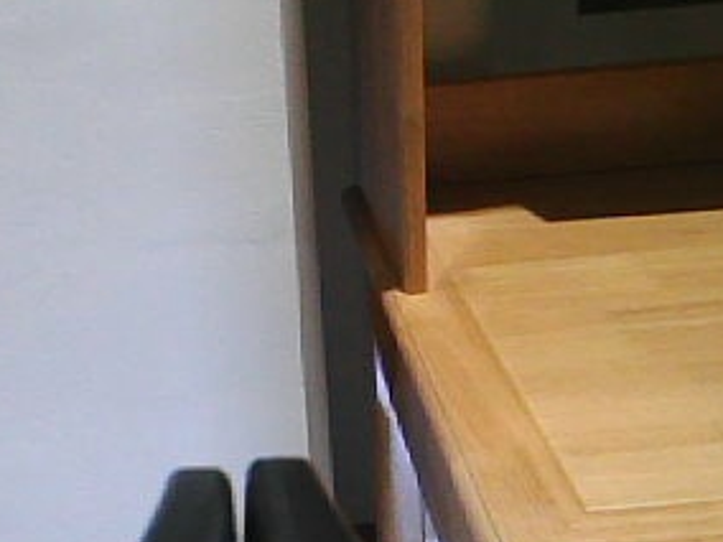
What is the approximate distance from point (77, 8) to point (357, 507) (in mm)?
512

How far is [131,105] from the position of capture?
736 millimetres

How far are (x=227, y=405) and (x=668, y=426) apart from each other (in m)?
0.302

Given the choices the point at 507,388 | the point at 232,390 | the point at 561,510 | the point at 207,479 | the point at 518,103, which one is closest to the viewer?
the point at 207,479

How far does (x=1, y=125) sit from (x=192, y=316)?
6.59 inches

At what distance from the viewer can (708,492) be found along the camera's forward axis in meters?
0.565

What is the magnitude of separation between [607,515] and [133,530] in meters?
0.392

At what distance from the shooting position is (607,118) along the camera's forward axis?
3.317 feet

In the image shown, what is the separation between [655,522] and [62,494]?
42.7cm

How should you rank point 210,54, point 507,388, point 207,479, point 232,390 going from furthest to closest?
point 232,390
point 210,54
point 507,388
point 207,479

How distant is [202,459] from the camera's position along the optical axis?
32.48 inches

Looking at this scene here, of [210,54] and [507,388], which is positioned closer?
[507,388]

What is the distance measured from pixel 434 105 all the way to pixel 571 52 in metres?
0.127

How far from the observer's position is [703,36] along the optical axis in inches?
40.84

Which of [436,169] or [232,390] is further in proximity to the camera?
[436,169]

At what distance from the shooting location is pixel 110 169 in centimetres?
74.9

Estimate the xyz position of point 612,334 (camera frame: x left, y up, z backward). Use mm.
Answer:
(-138, -35, -719)

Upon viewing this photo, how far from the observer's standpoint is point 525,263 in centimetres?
83.1

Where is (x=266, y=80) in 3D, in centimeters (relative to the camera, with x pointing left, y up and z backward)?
(5.6, 11.2, -73.7)

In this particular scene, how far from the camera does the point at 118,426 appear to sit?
811 millimetres

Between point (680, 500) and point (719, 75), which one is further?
point (719, 75)

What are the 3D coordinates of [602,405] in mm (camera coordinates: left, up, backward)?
(-117, -66, -639)

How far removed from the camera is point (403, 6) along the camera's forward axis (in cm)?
74.0
